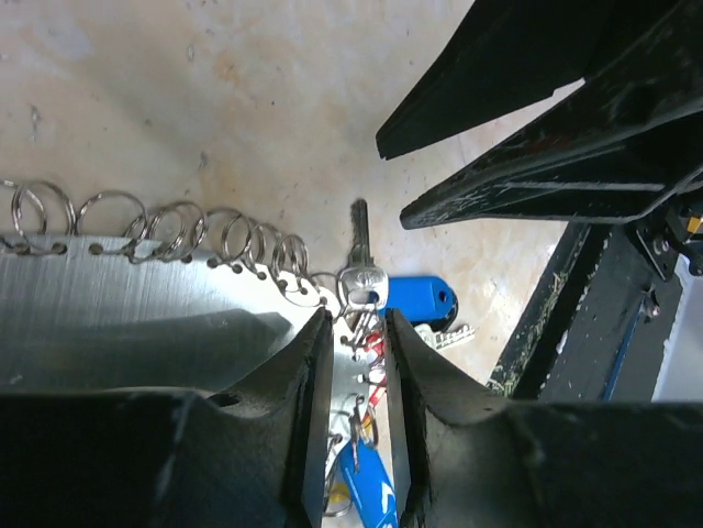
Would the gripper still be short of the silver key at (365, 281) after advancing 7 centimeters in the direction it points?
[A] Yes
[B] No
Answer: [B] No
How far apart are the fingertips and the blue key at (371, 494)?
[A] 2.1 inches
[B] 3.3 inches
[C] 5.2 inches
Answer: [B] 3.3 inches
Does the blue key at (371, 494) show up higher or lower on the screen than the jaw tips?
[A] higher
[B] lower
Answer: [B] lower
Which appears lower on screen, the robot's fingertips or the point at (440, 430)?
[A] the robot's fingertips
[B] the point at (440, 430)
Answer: [B] the point at (440, 430)
